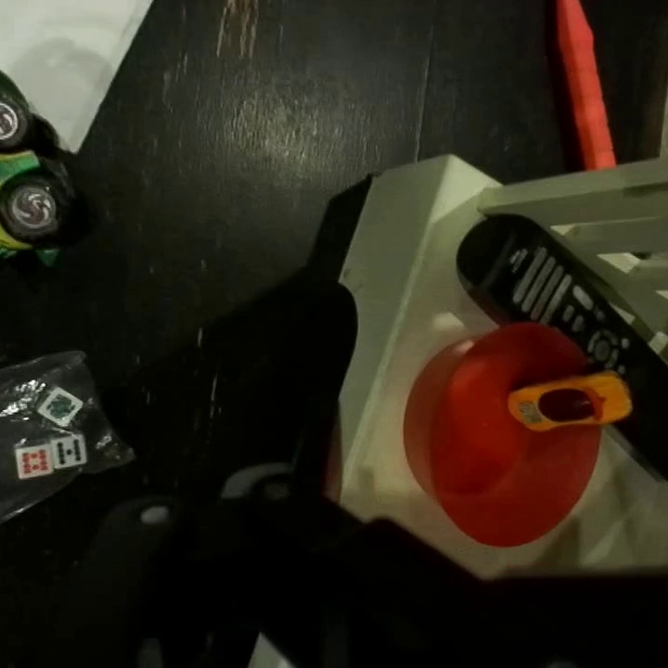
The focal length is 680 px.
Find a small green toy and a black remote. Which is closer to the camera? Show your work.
Small green toy: pixel (12, 186), depth ~ 28.8 cm
Black remote: pixel (524, 276), depth ~ 36.9 cm
Depths: 28.8 < 36.9
Answer: small green toy
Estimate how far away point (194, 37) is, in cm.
38.1
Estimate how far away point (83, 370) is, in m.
0.357
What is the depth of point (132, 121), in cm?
36.7
